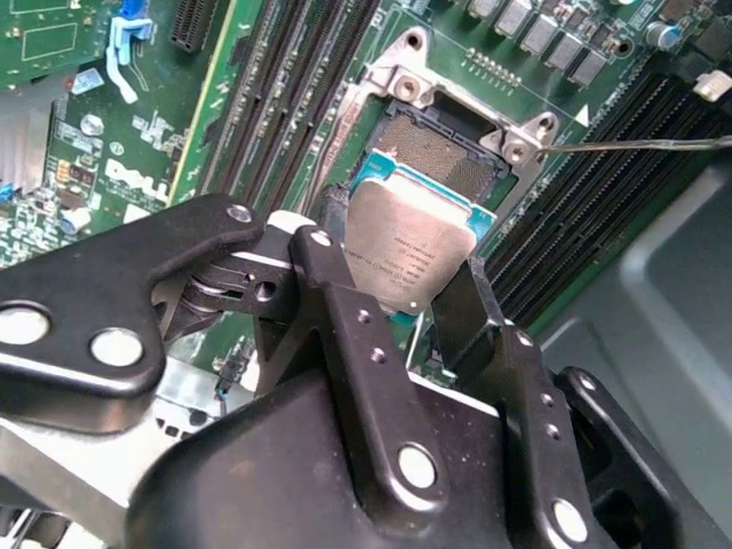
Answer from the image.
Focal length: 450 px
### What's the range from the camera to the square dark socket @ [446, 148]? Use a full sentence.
The camera is separated from the square dark socket @ [446, 148] by 0.167 meters.

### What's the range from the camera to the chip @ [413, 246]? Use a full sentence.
The camera is separated from the chip @ [413, 246] by 0.145 meters.

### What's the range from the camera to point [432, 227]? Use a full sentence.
The camera is separated from point [432, 227] by 0.142 meters.

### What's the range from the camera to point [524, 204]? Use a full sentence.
The camera is separated from point [524, 204] by 0.180 meters.

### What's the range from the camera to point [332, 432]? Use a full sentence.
The camera is separated from point [332, 432] by 0.067 meters.

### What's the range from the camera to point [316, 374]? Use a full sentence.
The camera is separated from point [316, 374] by 0.076 meters.

